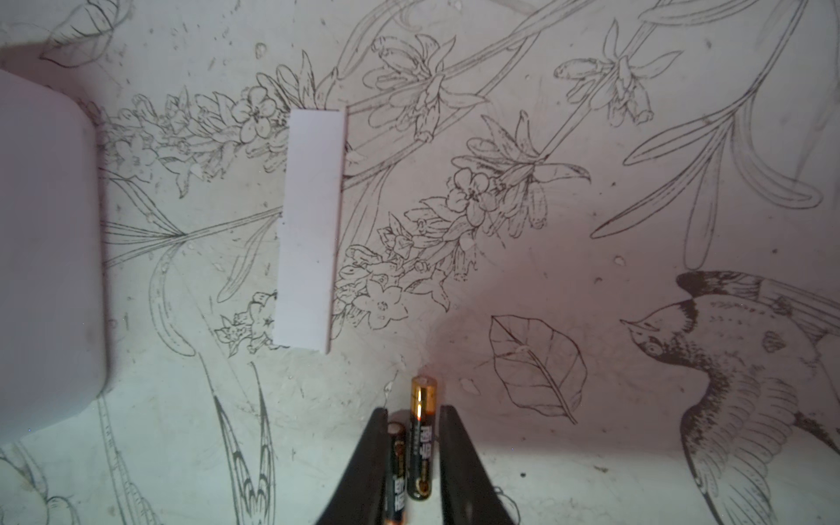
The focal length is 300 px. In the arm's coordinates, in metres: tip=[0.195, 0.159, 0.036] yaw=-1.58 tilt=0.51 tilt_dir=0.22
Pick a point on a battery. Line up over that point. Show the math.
Battery: at (424, 385)
Where the gripper would land: (421, 397)
Error right in the image ≈ 0.001 m
Error up in the image ≈ 0.005 m
Image right, in the arm's axes = (cos(yaw), sin(yaw)) = (cos(-1.58), sin(-1.58)) = (-0.009, -1.000)
Image up, in the arm's axes = (-sin(yaw), cos(yaw)) = (1.000, -0.009)
Move = error right · image right + error up · image up = 0.001 · (-0.009, -1.000) + 0.005 · (1.000, -0.009) = (0.005, -0.001) m
New position = tip + move = (0.195, 0.159) + (0.005, -0.001) = (0.200, 0.158) m
Length of the move = √(0.005² + (-0.001)²) = 0.005 m
Already lined up (within 0.02 m)? 0.005 < 0.02, so yes
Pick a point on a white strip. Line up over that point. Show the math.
White strip: at (307, 230)
Where the gripper would land: (421, 397)
Error right in the image ≈ -0.050 m
Error up in the image ≈ 0.063 m
Image right, in the arm's axes = (cos(yaw), sin(yaw)) = (cos(-1.58), sin(-1.58)) = (-0.009, -1.000)
Image up, in the arm's axes = (-sin(yaw), cos(yaw)) = (1.000, -0.009)
Move = error right · image right + error up · image up = -0.050 · (-0.009, -1.000) + 0.063 · (1.000, -0.009) = (0.063, 0.049) m
New position = tip + move = (0.195, 0.159) + (0.063, 0.049) = (0.258, 0.208) m
Length of the move = √(0.063² + 0.049²) = 0.080 m
Already lined up (within 0.02 m)? 0.080 ≥ 0.02, so no
